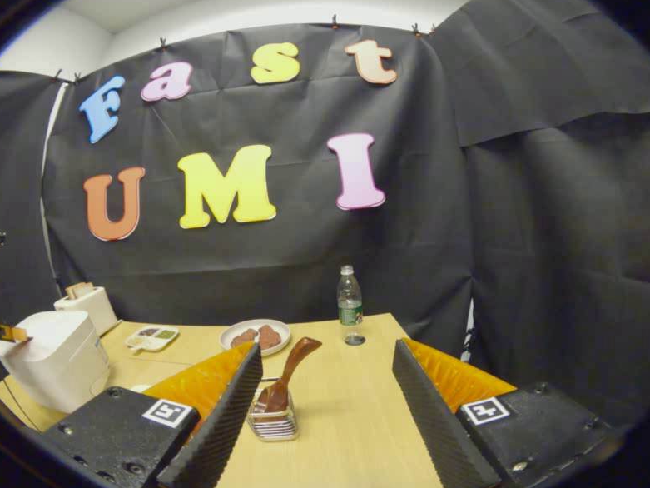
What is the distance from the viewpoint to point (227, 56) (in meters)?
0.819

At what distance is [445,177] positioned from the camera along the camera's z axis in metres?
0.922

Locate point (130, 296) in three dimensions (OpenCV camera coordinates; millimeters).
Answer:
(-791, 243, 858)

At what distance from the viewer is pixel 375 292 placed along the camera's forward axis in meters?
0.982

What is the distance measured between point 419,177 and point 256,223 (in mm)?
627

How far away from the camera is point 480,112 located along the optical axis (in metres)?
0.736

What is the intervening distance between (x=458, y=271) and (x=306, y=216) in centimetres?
64.6

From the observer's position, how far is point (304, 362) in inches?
23.50

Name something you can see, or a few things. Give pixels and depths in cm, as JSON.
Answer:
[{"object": "wooden spoon", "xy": [287, 375], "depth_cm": 39.7}]

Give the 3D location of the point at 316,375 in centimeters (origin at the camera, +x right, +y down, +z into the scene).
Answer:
(-1.8, 33.7, 53.5)

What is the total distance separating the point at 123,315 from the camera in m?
0.855

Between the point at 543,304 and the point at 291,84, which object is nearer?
the point at 543,304

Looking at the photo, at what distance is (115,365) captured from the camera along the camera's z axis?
493mm

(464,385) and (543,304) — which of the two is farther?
(543,304)

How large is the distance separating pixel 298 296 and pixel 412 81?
3.490 ft

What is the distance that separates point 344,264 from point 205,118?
834 mm

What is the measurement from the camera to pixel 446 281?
38.43 inches

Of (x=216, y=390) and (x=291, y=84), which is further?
(x=291, y=84)
